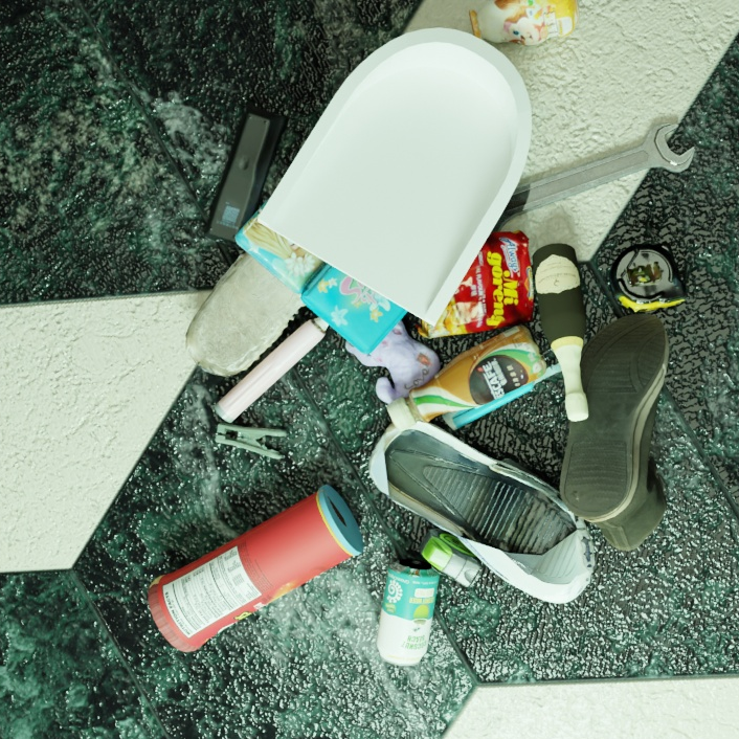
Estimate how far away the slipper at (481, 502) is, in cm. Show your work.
Opposite edges: (385, 432), (591, 578)
Actual size across the view ≈ 26.3 cm
Size in pixels = √((591 - 385)² + (578 - 432)²) = 252 px
Focal length ≈ 960 px
Depth = focal length · actual size / size in pixels = 960 · 26.3 / 252 = 100.2 cm
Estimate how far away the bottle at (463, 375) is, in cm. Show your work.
Opposite edges: (394, 424), (539, 349)
Actual size across the view ≈ 16.8 cm
Size in pixels = √((539 - 394)² + (424 - 349)²) = 163 px
Depth = focal length · actual size / size in pixels = 960 · 16.8 / 163 = 98.9 cm
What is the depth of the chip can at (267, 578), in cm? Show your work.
Opposite edges: (156, 625), (352, 511)
Actual size across the view ≈ 23.8 cm
Size in pixels = √((352 - 156)² + (625 - 511)²) = 227 px
Depth = focal length · actual size / size in pixels = 960 · 23.8 / 227 = 100.7 cm
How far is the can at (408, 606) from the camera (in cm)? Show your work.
Opposite edges: (415, 561), (398, 665)
Actual size across the view ≈ 11.1 cm
Size in pixels = √((415 - 398)² + (665 - 561)²) = 105 px
Depth = focal length · actual size / size in pixels = 960 · 11.1 / 105 = 101.5 cm
